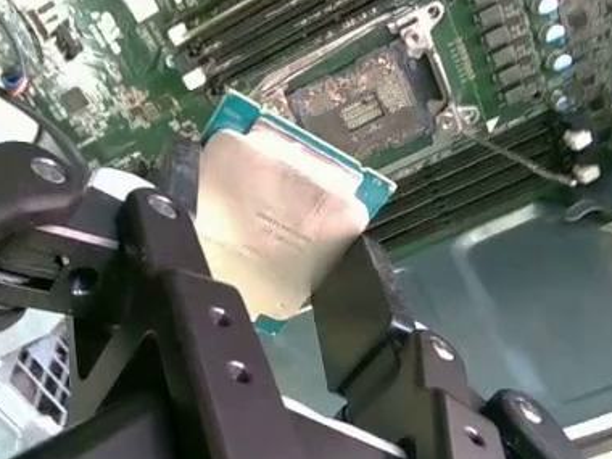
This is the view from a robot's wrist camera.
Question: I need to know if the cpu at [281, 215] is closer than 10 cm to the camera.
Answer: No.

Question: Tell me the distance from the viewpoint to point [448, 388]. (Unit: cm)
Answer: 11.1 cm.

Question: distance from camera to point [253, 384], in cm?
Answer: 7.8 cm.

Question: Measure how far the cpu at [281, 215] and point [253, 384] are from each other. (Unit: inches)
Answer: 2.8 in.

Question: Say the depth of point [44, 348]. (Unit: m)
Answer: 0.337 m.

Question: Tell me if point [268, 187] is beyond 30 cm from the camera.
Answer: No.

